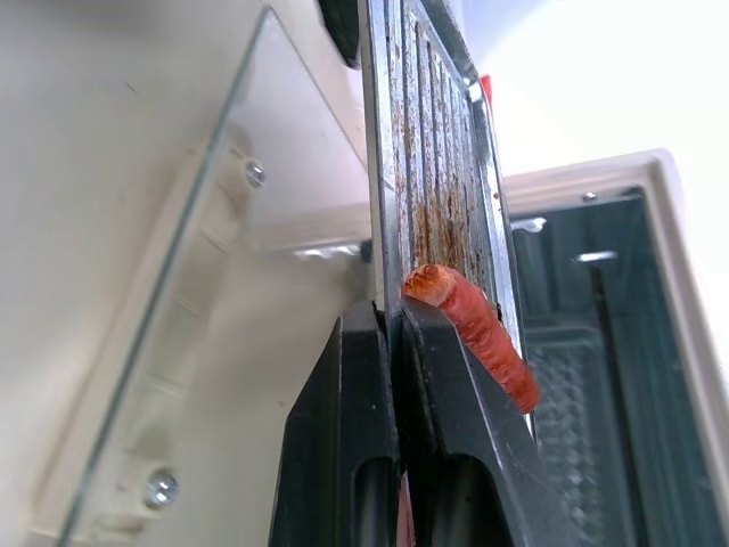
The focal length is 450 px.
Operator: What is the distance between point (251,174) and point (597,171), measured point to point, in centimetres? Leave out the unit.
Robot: 19.6
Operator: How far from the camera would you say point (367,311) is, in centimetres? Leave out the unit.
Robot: 9.0
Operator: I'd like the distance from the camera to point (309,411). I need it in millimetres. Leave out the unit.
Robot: 66
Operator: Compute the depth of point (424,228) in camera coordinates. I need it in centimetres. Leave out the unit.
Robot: 14.3
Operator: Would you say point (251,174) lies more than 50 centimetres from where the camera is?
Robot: nope
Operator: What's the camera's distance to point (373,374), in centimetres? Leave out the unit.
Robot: 6.8
